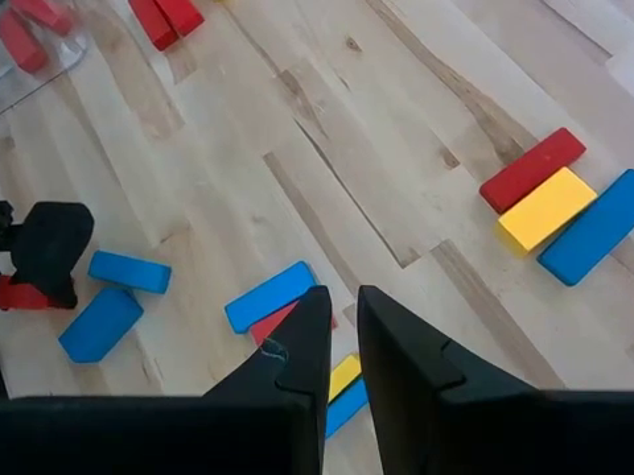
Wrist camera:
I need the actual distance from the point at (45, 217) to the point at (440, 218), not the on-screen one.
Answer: roughly 303 millimetres
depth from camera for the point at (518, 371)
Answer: It's 301 millimetres away.
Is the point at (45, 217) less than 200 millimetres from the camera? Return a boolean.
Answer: false
